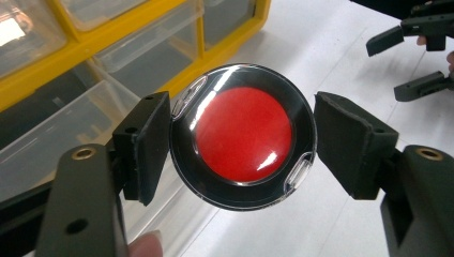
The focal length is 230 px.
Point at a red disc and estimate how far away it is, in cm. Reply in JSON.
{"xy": [243, 129], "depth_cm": 9.2}
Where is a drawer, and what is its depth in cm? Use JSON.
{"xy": [32, 35], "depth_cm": 14.0}
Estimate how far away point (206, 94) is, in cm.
9.3
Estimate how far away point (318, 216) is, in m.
0.22
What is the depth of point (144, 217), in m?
0.21
